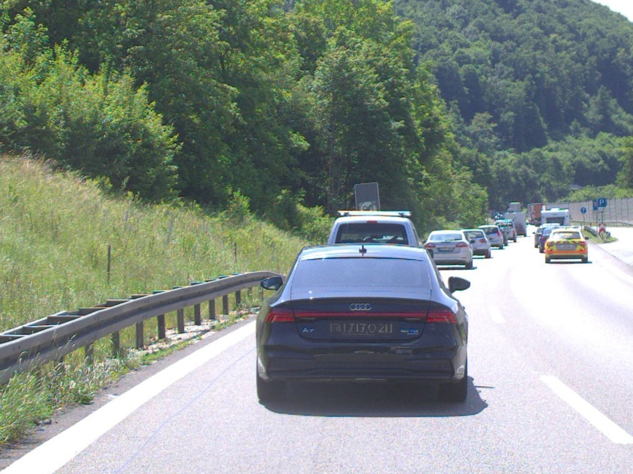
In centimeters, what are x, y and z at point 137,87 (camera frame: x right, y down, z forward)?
(-667, -554, 6836)

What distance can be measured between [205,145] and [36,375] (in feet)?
209

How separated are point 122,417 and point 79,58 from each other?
5449 centimetres

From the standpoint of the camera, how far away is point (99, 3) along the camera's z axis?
255 feet

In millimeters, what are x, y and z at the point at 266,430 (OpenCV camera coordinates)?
(-387, 1491, 14144)

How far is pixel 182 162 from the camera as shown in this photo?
69.4m

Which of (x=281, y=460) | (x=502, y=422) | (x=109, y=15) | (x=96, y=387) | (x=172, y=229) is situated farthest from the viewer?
(x=109, y=15)

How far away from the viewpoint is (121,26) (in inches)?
3027

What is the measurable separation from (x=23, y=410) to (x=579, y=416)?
4.99 metres

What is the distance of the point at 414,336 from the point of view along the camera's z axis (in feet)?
49.9

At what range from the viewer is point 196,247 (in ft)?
172

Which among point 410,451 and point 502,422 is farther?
point 502,422

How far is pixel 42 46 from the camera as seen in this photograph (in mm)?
67442

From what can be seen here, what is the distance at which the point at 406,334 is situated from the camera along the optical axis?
1511cm

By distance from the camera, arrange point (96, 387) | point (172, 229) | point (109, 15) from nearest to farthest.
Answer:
point (96, 387) < point (172, 229) < point (109, 15)

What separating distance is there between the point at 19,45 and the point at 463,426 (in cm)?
5412

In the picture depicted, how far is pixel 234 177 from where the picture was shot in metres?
79.7

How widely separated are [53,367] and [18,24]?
68135mm

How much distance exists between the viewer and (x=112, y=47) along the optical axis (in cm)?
7511

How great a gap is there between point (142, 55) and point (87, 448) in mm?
65303

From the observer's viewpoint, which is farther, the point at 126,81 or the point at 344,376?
the point at 126,81

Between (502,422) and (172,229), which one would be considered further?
(172,229)

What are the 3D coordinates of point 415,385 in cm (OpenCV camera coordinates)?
(82, 124, 1527)
